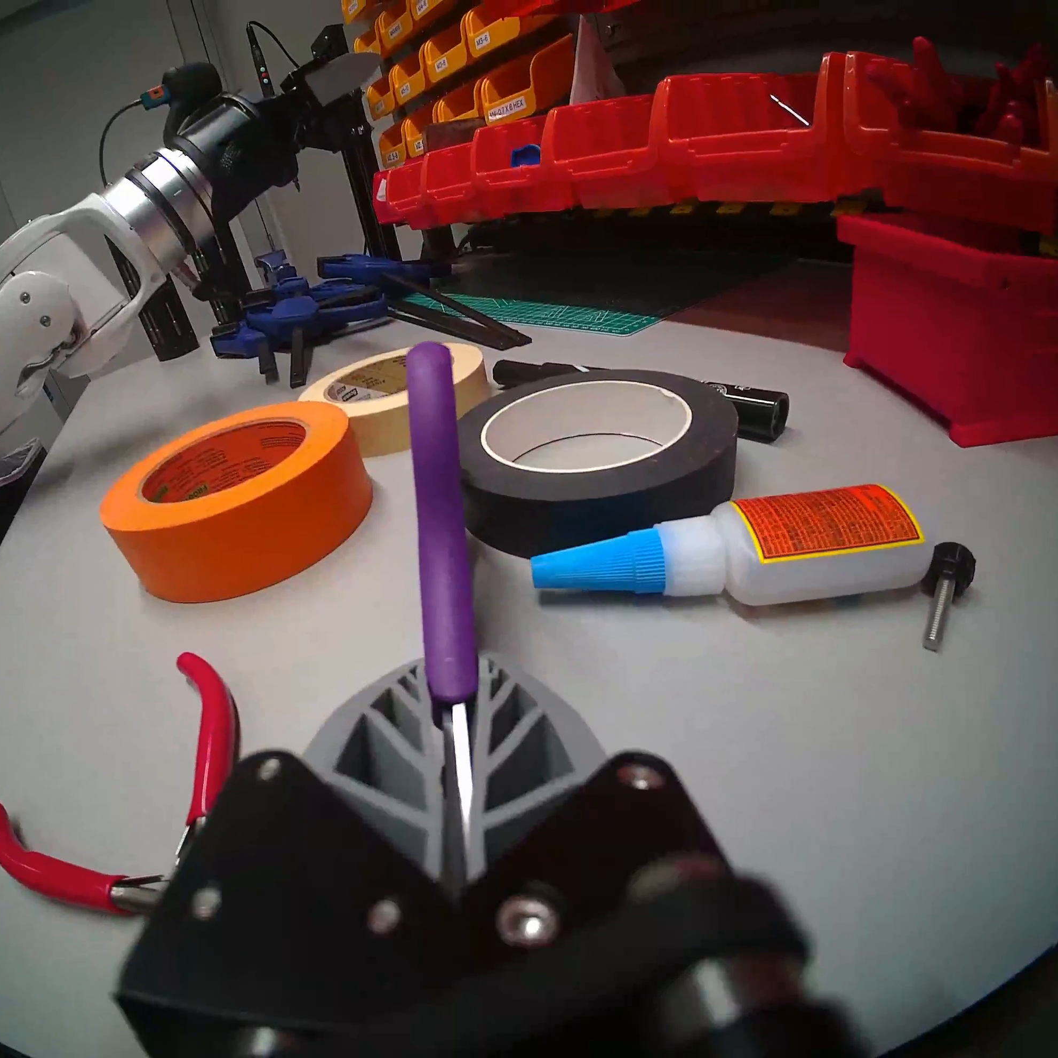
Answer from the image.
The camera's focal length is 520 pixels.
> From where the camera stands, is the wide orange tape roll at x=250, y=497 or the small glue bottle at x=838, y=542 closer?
small glue bottle
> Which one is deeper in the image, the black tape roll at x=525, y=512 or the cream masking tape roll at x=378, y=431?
cream masking tape roll
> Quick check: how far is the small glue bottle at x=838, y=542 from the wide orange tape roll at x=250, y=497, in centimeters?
18.1
